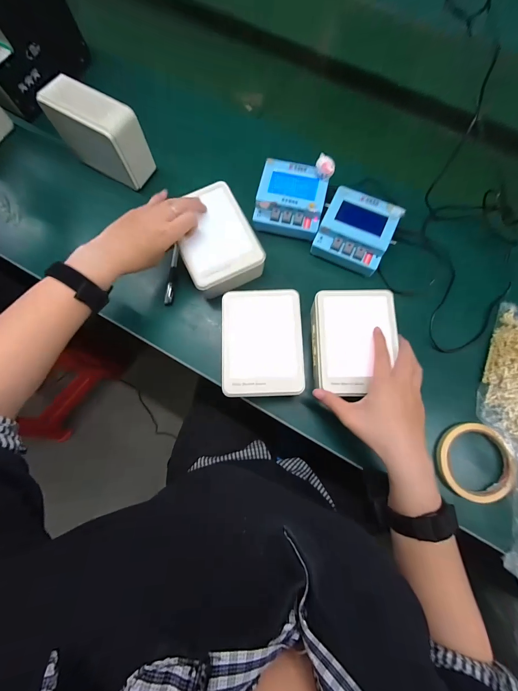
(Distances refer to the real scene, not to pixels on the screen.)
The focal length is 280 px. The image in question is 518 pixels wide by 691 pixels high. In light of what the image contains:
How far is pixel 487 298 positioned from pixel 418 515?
0.336 metres

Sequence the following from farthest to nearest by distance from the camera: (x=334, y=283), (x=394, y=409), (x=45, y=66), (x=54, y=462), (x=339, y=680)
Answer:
(x=54, y=462) > (x=45, y=66) > (x=334, y=283) > (x=394, y=409) > (x=339, y=680)

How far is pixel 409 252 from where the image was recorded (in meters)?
0.420

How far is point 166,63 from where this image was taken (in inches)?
21.11

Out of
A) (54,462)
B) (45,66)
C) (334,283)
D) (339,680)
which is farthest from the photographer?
(54,462)

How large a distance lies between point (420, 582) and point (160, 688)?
0.961 ft

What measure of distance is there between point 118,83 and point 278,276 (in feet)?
1.533

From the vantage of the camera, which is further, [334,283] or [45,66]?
[45,66]

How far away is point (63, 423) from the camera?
99.3 centimetres

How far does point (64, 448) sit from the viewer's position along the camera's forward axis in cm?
100.7

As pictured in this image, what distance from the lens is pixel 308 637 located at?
146mm

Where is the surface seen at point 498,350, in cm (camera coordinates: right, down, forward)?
(33.2, 0.6, 39.5)

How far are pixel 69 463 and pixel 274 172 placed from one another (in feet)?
3.756

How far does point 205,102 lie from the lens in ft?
1.919

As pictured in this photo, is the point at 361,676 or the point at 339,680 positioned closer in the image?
the point at 339,680

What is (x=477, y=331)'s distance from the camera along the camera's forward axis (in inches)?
16.43

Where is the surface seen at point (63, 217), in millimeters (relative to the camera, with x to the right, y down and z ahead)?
(-357, -233, 519)

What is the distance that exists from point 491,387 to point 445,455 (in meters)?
0.115

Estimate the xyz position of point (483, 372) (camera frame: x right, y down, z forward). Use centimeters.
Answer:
(31.3, 3.7, 39.7)

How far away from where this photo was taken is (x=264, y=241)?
1.495 feet

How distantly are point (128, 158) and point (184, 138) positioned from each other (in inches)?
8.95

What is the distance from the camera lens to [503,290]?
419 millimetres
